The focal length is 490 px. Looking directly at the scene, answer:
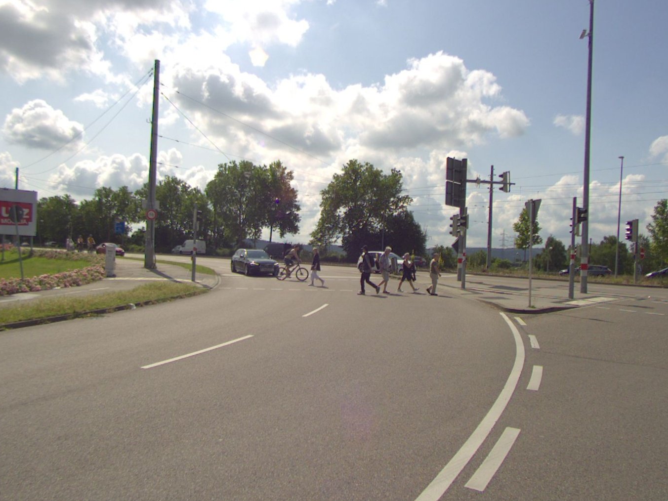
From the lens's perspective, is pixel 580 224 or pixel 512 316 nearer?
pixel 512 316

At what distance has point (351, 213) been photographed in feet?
237

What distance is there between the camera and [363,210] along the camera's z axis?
2742 inches

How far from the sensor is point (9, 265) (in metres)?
35.2

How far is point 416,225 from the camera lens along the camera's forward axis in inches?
2610

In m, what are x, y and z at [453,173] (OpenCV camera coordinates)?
(6.18, -3.86, 26.29)

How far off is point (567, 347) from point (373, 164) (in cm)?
6148

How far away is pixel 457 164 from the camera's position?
2625cm

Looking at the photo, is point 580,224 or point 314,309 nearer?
point 314,309

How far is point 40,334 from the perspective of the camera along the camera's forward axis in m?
8.36

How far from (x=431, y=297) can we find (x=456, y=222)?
10.6 metres

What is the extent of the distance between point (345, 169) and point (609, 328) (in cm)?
6126

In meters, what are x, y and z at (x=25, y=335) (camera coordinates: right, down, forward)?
(-5.48, 1.46, 8.23)

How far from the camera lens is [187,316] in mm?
10981

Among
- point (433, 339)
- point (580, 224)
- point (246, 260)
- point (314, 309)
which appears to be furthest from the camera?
point (246, 260)

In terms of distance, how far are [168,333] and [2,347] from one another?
265cm

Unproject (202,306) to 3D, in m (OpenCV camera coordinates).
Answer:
(-3.56, 1.46, 13.00)

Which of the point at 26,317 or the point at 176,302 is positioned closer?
the point at 26,317

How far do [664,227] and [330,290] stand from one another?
45755 mm

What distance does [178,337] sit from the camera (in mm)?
8382

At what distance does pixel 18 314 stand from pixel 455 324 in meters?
9.28

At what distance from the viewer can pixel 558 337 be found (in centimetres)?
961

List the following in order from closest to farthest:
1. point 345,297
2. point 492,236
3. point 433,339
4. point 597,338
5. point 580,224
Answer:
point 433,339 → point 597,338 → point 345,297 → point 580,224 → point 492,236
